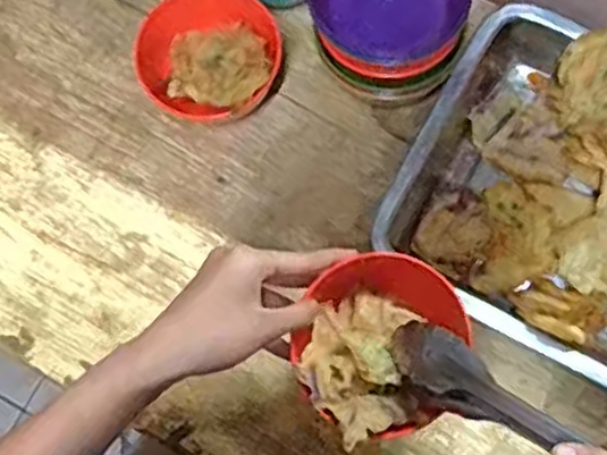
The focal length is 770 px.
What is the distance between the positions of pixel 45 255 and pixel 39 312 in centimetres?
4.4

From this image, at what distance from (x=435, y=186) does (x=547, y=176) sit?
87 millimetres

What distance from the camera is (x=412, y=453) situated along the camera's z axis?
562 mm

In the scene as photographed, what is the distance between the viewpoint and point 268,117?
63.6 cm

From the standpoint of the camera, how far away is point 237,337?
439 millimetres

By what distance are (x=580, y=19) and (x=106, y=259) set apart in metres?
0.413

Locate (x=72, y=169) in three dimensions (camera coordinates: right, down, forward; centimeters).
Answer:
(-18.3, -4.6, 63.6)

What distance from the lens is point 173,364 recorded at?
1.400 feet

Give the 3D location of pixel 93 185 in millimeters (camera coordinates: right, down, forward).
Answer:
(-165, -34, 632)

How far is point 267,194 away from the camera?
0.622 metres

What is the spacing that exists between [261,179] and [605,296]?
0.281 metres

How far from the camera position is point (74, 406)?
1.350 feet

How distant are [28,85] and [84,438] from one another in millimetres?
348

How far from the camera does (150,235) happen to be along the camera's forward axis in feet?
2.044

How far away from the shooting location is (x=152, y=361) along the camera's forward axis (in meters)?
0.424

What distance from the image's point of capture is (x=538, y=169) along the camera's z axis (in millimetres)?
577

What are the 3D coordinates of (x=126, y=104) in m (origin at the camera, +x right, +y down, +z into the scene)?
(-0.143, -0.100, 0.647)

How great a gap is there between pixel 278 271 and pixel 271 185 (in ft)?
0.556
